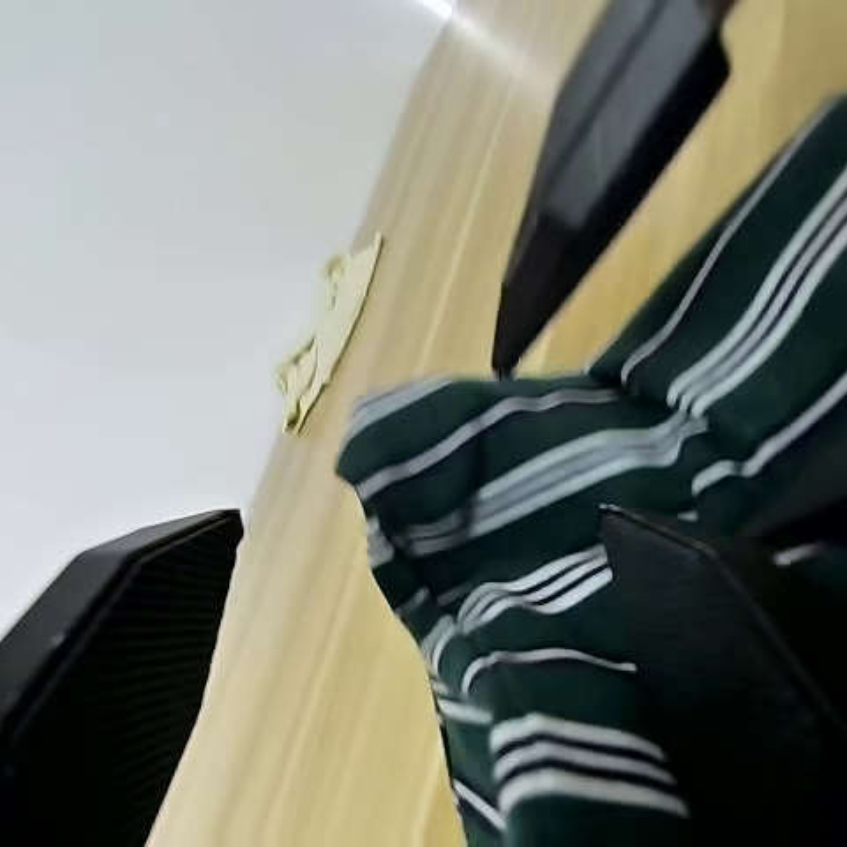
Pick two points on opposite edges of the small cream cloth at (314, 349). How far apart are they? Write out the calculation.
Real size ≈ 19.9 cm
Opposite edges: (284, 413), (364, 248)
Apparent size = √((364 − 284)² + (413 − 248)²) = 183 px
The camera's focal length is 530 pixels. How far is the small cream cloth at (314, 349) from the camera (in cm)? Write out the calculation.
Depth = focal length × real size ÷ apparent size = 530 × 19.9 ÷ 183 = 57.6 cm
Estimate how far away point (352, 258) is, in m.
0.593
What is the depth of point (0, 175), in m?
0.488
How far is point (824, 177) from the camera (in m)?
0.122
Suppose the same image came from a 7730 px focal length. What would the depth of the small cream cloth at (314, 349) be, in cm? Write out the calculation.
Depth = focal length × real size ÷ apparent size = 7730 × 19.9 ÷ 183 = 840.6 cm
